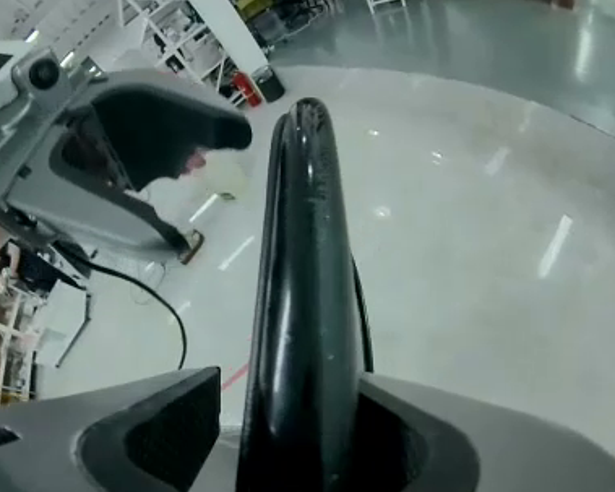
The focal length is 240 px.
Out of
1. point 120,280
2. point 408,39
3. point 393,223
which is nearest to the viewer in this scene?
point 393,223

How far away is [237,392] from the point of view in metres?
1.094

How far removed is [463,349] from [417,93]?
1.465 meters

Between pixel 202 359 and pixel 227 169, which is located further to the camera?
pixel 227 169

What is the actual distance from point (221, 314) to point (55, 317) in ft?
6.817

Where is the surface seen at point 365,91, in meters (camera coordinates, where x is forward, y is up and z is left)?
(1.722, 1.175, -0.466)

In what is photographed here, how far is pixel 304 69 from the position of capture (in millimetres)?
2000

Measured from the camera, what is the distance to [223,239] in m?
1.696

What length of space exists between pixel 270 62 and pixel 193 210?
1.960 meters

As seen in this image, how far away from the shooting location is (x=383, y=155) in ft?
4.799

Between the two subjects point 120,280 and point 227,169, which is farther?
point 120,280

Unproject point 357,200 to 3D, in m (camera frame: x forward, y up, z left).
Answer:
(1.384, 0.256, -0.285)

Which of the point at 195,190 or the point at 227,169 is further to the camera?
the point at 195,190

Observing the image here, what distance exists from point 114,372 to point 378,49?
334.8cm

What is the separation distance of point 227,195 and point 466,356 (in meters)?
1.812

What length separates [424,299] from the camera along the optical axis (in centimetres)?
99.6

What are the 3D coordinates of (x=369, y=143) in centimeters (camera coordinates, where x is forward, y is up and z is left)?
(155.7, 66.8, -41.1)

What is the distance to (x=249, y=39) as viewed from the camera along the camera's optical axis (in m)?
2.072

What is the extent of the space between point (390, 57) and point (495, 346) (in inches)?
73.68

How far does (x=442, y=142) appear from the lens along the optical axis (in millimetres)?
1323

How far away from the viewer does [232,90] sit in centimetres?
263.7

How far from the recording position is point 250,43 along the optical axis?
210.1cm

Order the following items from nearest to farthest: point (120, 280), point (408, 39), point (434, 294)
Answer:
point (434, 294) → point (408, 39) → point (120, 280)
